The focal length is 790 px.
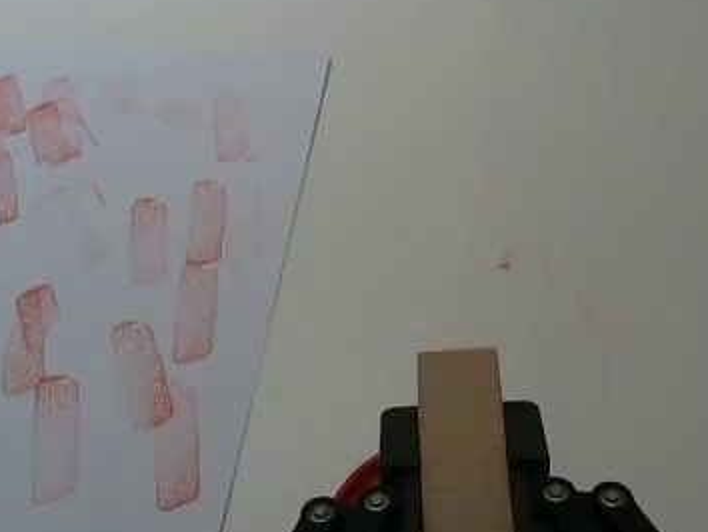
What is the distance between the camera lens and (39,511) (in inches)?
9.47

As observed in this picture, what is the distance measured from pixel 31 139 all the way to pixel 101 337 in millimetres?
101

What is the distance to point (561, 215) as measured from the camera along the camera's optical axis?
0.283m

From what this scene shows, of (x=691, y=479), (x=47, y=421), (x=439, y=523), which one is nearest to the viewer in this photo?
(x=439, y=523)

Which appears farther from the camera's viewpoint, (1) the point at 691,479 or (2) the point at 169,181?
(2) the point at 169,181

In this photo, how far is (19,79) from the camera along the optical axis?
34.6cm

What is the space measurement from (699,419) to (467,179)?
119 millimetres

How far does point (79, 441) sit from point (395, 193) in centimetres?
13.4

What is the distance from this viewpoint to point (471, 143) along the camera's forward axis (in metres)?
0.306

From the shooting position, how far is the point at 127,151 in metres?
0.317

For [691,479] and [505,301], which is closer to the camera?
[691,479]

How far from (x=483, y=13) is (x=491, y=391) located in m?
0.235

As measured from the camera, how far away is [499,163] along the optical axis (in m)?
0.299

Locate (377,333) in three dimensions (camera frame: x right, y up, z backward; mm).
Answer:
(8, -22, -263)

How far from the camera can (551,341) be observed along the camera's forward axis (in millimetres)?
256

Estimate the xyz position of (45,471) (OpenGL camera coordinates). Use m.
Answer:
(-0.091, -0.060, -0.247)

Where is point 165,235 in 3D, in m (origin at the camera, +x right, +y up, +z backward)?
(-0.067, 0.012, -0.292)

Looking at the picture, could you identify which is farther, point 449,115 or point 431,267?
point 449,115

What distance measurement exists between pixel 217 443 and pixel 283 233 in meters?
0.079

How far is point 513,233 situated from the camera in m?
0.281

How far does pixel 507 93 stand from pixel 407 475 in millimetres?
203

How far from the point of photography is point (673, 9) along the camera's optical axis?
1.127ft

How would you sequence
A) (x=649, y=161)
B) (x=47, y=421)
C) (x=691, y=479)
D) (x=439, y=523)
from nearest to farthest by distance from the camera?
(x=439, y=523) → (x=691, y=479) → (x=47, y=421) → (x=649, y=161)
